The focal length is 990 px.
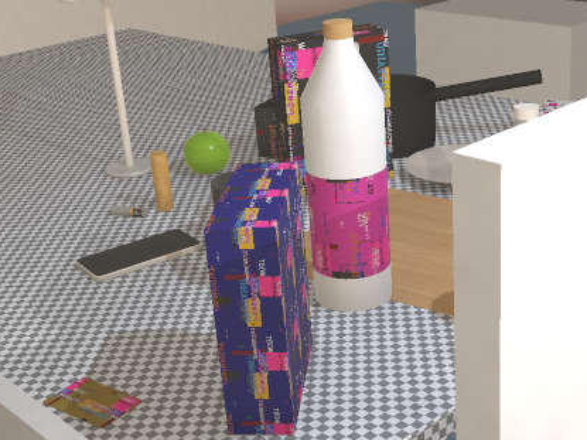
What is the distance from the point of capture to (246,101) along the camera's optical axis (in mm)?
1934

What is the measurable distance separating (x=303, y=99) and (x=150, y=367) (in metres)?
0.316

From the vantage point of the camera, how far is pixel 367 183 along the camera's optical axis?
1.032 meters

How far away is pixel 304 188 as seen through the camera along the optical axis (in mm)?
1424

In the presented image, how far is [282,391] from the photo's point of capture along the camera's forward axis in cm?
86.0

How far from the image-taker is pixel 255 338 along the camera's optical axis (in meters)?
0.843

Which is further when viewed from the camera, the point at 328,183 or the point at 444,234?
the point at 444,234

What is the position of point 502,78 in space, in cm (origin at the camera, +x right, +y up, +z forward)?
(32.4, 21.9, 151.6)

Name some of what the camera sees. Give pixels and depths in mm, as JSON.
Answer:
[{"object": "box", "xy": [260, 297], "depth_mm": 827}, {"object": "card", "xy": [94, 402], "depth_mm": 952}, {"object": "phone", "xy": [137, 255], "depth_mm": 1254}]

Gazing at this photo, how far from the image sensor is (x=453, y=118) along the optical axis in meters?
1.728

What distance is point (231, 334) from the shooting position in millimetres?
844

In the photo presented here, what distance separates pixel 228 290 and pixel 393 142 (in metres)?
0.762

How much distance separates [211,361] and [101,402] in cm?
12.0

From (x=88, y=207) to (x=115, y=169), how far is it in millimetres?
144

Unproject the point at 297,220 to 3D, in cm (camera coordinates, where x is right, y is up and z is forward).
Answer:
(0.4, 0.0, 93.4)

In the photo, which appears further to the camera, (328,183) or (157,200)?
(157,200)

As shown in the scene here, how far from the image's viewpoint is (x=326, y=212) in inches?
41.25

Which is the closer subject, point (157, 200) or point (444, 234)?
point (444, 234)
